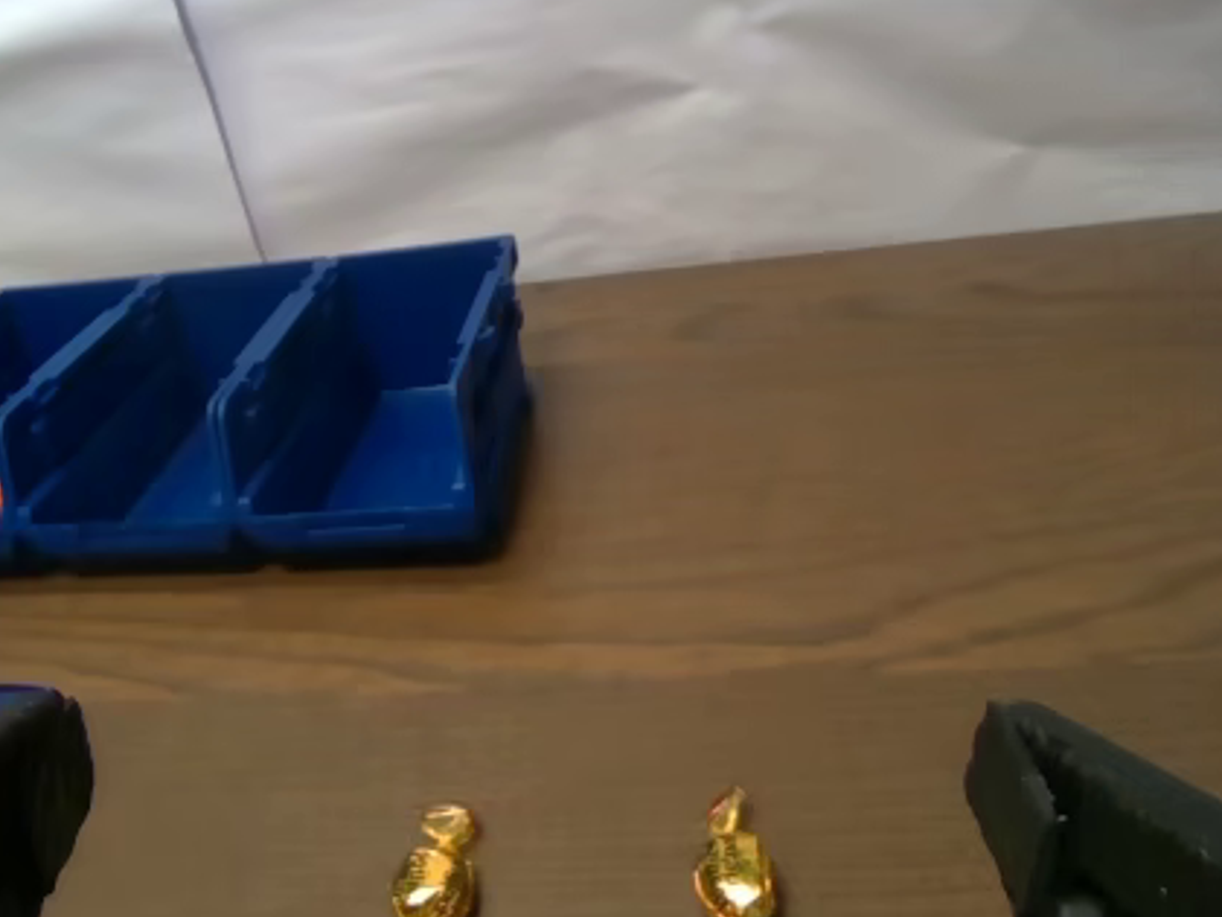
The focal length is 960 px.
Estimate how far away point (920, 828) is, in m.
0.261
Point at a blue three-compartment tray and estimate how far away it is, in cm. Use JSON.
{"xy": [263, 411], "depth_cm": 39.2}
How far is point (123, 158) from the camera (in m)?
0.600
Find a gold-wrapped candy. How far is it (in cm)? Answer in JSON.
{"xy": [734, 883], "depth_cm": 24.0}
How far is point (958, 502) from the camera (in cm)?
37.5
